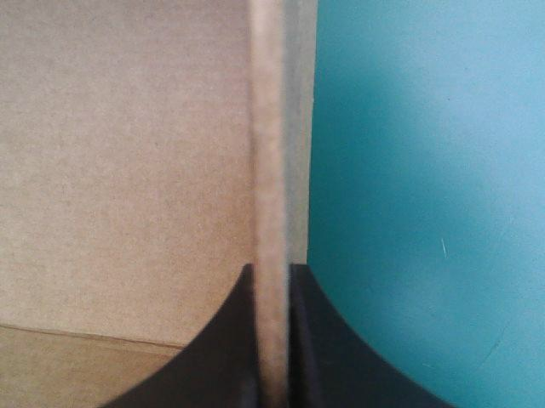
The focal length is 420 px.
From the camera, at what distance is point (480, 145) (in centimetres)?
21.9

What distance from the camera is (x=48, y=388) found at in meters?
0.162

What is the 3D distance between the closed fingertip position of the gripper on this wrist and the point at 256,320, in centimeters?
3.5

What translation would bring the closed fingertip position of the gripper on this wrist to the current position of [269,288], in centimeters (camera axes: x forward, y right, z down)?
(-3.5, -0.2, -1.0)

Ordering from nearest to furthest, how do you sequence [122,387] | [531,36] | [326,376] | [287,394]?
[326,376] < [287,394] < [122,387] < [531,36]

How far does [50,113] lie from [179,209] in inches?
2.68

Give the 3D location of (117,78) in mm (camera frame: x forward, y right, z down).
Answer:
(171, -62, -43)

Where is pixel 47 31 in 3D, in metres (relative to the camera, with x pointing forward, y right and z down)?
(0.173, -0.091, -0.062)

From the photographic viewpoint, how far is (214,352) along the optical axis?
7.6cm

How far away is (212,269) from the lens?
17.8 centimetres

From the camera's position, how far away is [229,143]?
6.64 inches

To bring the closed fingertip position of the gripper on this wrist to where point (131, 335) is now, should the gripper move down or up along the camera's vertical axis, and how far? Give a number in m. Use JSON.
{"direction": "down", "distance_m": 0.036}

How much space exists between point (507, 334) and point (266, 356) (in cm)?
18.2

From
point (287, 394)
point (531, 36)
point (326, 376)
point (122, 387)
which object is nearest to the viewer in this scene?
point (326, 376)

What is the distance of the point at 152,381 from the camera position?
6.6 cm

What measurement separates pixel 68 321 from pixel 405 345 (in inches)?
6.89

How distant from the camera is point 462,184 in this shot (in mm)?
223

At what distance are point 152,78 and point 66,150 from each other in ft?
0.164

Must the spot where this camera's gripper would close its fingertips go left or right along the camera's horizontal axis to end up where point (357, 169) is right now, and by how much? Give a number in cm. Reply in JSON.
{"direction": "right", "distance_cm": 4.8}

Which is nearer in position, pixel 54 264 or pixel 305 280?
pixel 305 280

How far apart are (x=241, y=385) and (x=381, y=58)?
210mm

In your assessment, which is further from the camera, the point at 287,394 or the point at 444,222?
the point at 444,222

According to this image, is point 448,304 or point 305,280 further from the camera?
point 448,304

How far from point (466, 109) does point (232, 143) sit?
0.130 metres

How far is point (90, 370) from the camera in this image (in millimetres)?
172

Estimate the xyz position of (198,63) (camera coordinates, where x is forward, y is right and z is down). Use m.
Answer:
(0.165, -0.028, -0.047)

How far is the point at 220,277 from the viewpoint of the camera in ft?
0.584
